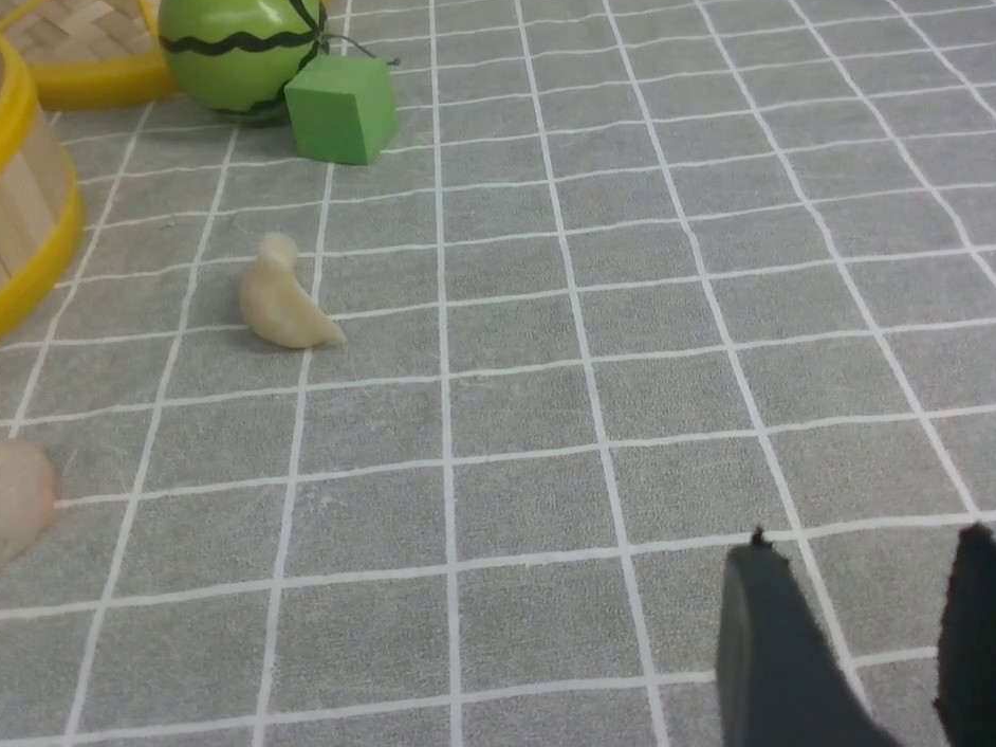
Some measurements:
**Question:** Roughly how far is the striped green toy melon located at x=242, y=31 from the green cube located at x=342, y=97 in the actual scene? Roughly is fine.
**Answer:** 5 centimeters

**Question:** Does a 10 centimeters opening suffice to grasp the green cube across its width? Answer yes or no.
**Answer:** yes

